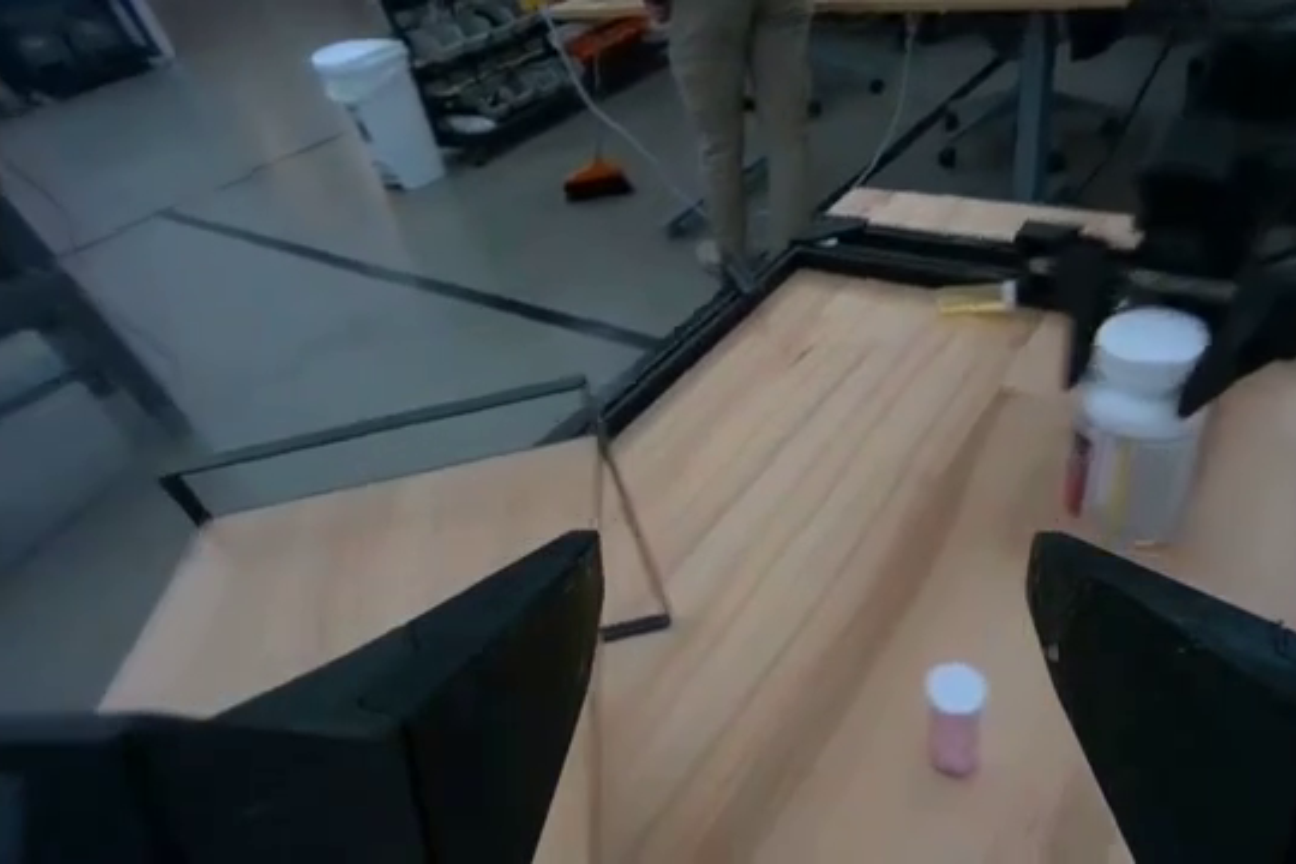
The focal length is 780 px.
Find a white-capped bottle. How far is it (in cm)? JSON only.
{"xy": [1131, 466], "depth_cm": 41.2}
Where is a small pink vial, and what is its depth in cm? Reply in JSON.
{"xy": [956, 685], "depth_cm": 34.1}
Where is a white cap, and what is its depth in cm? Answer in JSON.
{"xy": [1153, 339], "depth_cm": 39.4}
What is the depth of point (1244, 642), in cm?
7.3
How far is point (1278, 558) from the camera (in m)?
0.438
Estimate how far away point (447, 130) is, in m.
3.680
